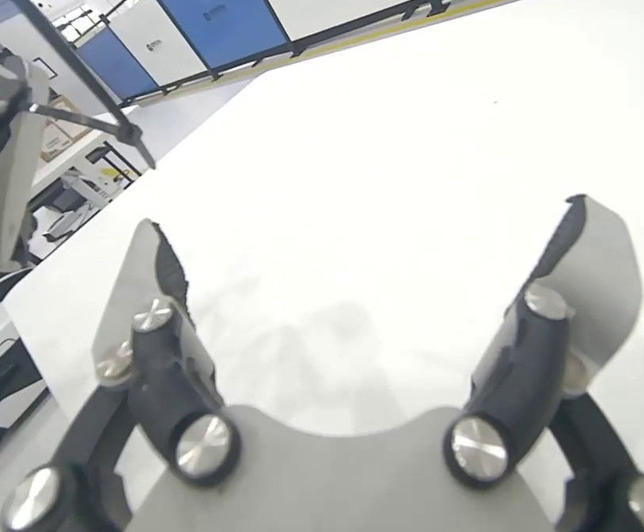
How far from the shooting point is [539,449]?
0.452 ft

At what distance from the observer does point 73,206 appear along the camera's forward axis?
7.369ft

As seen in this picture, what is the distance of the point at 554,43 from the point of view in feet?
0.904

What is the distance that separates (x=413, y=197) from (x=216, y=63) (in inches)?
151.46

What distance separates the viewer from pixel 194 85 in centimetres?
358.9

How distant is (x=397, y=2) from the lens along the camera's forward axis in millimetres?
2110

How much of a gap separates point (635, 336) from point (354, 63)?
0.465 meters

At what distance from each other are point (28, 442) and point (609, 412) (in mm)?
1821

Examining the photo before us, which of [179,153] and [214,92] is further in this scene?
[214,92]

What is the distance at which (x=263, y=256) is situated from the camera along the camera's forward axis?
0.996 ft

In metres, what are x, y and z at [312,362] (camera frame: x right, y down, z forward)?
(-0.002, 0.051, 0.216)

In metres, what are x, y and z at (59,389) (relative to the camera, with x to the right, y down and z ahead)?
(-0.205, 0.093, 0.324)

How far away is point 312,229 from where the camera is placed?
294mm

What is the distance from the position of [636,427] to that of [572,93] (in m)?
0.230

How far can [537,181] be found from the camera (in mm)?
207

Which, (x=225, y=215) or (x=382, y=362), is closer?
(x=382, y=362)

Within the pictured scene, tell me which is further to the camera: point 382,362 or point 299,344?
point 299,344
